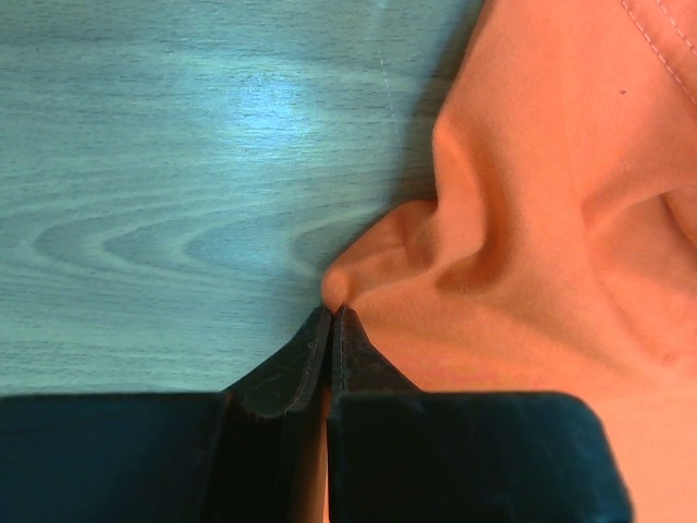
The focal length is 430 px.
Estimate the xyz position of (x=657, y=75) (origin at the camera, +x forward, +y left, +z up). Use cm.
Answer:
(12.0, -8.7, 5.5)

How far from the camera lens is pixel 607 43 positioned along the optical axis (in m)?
0.12

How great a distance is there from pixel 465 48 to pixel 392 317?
3.37 inches

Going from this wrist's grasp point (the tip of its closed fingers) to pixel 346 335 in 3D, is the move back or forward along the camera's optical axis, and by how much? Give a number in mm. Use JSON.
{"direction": "back", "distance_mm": 36}

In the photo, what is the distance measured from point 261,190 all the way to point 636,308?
0.439ft

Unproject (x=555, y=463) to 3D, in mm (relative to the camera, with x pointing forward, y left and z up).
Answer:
(30, -15, -14)

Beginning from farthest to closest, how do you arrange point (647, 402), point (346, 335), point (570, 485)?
point (647, 402) → point (346, 335) → point (570, 485)

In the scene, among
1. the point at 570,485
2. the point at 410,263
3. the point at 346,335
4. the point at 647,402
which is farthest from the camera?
the point at 647,402

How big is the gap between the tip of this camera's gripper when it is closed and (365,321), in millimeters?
11

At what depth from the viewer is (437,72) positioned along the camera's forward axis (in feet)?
0.40

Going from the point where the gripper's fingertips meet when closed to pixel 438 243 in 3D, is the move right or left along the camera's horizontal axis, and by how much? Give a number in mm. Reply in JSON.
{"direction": "right", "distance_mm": 32}

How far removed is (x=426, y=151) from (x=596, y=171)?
5.3 cm

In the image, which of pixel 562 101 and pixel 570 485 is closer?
pixel 570 485

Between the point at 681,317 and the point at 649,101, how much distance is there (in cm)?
7.6

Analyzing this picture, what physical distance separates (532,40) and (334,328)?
95 mm

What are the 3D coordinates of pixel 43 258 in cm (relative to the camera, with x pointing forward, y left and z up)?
(14.4, 10.5, 0.3)

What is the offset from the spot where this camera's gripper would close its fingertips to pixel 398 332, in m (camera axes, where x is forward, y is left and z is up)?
(0.001, -0.022, -0.007)

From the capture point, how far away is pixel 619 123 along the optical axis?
126 millimetres

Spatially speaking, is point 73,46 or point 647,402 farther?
point 647,402

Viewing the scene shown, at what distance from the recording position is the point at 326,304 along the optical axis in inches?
5.71

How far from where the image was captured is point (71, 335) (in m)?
0.15

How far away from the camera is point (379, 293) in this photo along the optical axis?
5.53 inches

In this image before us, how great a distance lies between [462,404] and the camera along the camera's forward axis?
3.3 centimetres

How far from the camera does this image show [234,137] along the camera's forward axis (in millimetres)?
129

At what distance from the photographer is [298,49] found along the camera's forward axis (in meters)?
0.12

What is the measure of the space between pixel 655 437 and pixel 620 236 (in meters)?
0.09

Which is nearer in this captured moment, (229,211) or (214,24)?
(214,24)
